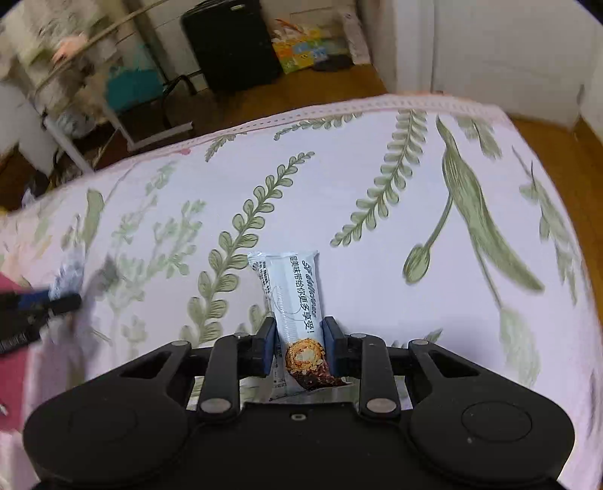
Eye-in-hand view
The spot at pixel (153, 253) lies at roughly 0.23 meters from the camera.
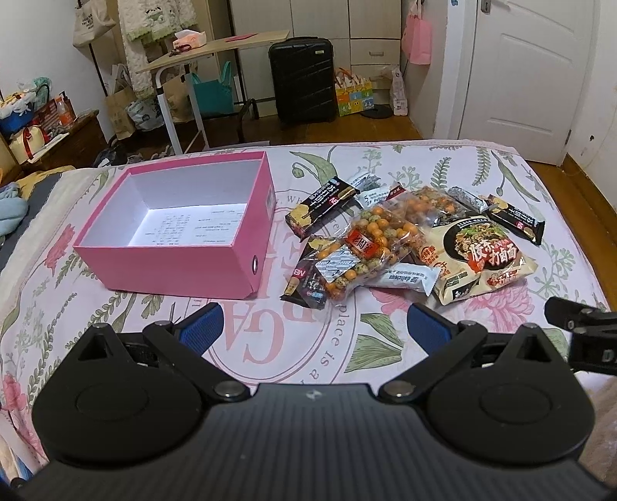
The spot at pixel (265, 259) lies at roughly 0.43 meters from the camera.
